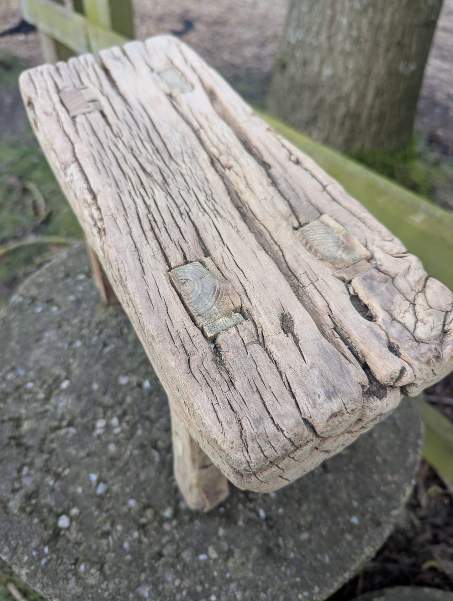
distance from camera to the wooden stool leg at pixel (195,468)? About 0.583 m.
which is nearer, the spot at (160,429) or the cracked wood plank I'd say the cracked wood plank.
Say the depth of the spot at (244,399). Roughly 0.418 m from the viewpoint.
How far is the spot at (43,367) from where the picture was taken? It's about 0.760 m away.
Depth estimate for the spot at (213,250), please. About 0.495 m.
